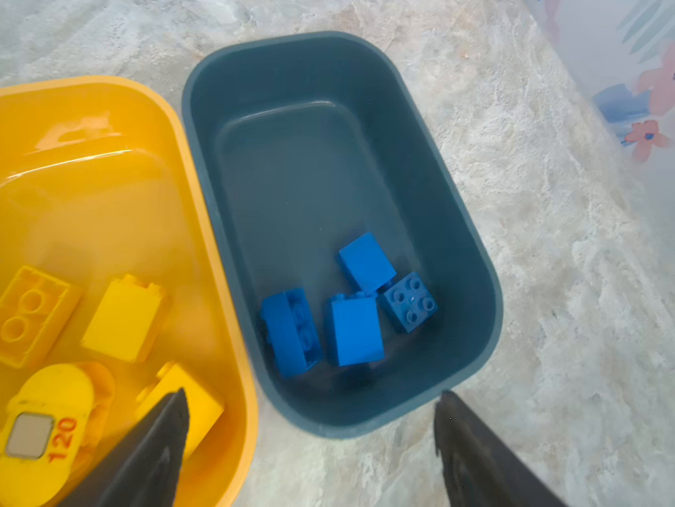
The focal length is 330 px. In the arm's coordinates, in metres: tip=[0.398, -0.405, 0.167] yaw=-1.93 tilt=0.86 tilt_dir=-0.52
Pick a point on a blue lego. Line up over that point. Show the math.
Blue lego: at (286, 312)
Where the gripper would land: (278, 388)
Error right in the picture ~ 0.007 m
Error up in the picture ~ 0.039 m
Picture right, in the arm's axes = (cos(yaw), sin(yaw)) = (cos(-1.93), sin(-1.93)) = (-0.352, -0.936)
Picture up, in the arm's axes = (-sin(yaw), cos(yaw)) = (0.936, -0.352)
Move = error right * picture right + error up * picture up = 0.007 * (-0.352, -0.936) + 0.039 * (0.936, -0.352) = (0.034, -0.020) m
New position = tip + move = (0.398, -0.405) + (0.034, -0.020) = (0.432, -0.425) m
Length of the move = sqrt(0.034**2 + (-0.020)**2) = 0.039 m
Lined up to begin with (within 0.02 m)? 0.039 >= 0.02, so no
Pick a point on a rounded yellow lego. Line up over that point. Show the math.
Rounded yellow lego: at (45, 442)
Where the gripper would land: (278, 388)
Error right in the picture ~ -0.118 m
Error up in the picture ~ -0.024 m
Picture right, in the arm's axes = (cos(yaw), sin(yaw)) = (cos(-1.93), sin(-1.93)) = (-0.352, -0.936)
Picture up, in the arm's axes = (-sin(yaw), cos(yaw)) = (0.936, -0.352)
Move = error right * picture right + error up * picture up = -0.118 * (-0.352, -0.936) + (-0.024) * (0.936, -0.352) = (0.019, 0.119) m
New position = tip + move = (0.398, -0.405) + (0.019, 0.119) = (0.417, -0.286) m
Length of the move = sqrt(0.019**2 + 0.119**2) = 0.121 m
Lined up to begin with (within 0.02 m)? 0.121 >= 0.02, so no
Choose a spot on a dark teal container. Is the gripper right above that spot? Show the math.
Dark teal container: at (319, 162)
Where the gripper would land: (278, 388)
Error right in the picture ~ 0.037 m
Error up in the picture ~ 0.162 m
Picture right, in the arm's axes = (cos(yaw), sin(yaw)) = (cos(-1.93), sin(-1.93)) = (-0.352, -0.936)
Picture up, in the arm's axes = (-sin(yaw), cos(yaw)) = (0.936, -0.352)
Move = error right * picture right + error up * picture up = 0.037 * (-0.352, -0.936) + 0.162 * (0.936, -0.352) = (0.139, -0.092) m
New position = tip + move = (0.398, -0.405) + (0.139, -0.092) = (0.537, -0.497) m
Length of the move = sqrt(0.139**2 + (-0.092)**2) = 0.167 m
Lined up (within 0.02 m)? 0.167 >= 0.02, so no
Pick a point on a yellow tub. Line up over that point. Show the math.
Yellow tub: at (48, 174)
Where the gripper would land: (278, 388)
Error right in the picture ~ -0.167 m
Error up in the picture ~ 0.133 m
Picture right, in the arm's axes = (cos(yaw), sin(yaw)) = (cos(-1.93), sin(-1.93)) = (-0.352, -0.936)
Picture up, in the arm's axes = (-sin(yaw), cos(yaw)) = (0.936, -0.352)
Move = error right * picture right + error up * picture up = -0.167 * (-0.352, -0.936) + 0.133 * (0.936, -0.352) = (0.183, 0.109) m
New position = tip + move = (0.398, -0.405) + (0.183, 0.109) = (0.581, -0.296) m
Length of the move = sqrt(0.183**2 + 0.109**2) = 0.213 m
Lined up to begin with (within 0.02 m)? 0.213 >= 0.02, so no
